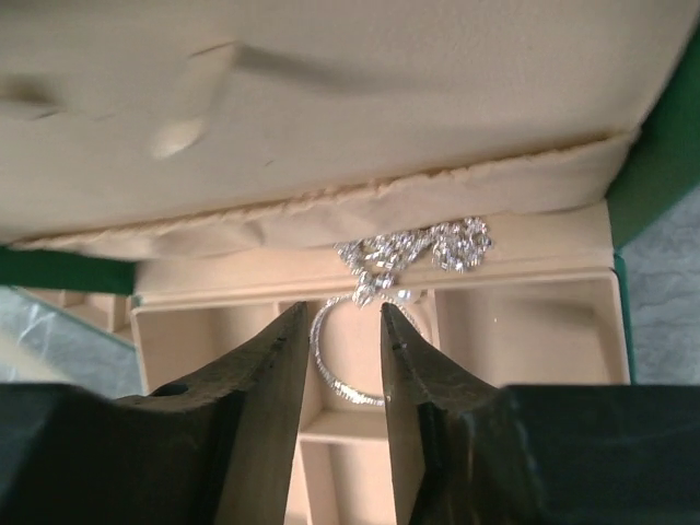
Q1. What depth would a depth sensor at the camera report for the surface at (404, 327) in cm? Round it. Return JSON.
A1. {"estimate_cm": 12}

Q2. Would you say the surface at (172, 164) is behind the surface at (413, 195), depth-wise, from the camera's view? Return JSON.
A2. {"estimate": false}

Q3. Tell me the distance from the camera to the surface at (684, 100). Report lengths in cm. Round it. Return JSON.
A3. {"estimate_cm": 8}

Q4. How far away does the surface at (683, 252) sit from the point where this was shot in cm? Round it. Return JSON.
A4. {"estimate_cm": 19}

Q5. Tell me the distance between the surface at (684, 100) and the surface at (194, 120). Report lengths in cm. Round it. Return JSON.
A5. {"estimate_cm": 9}

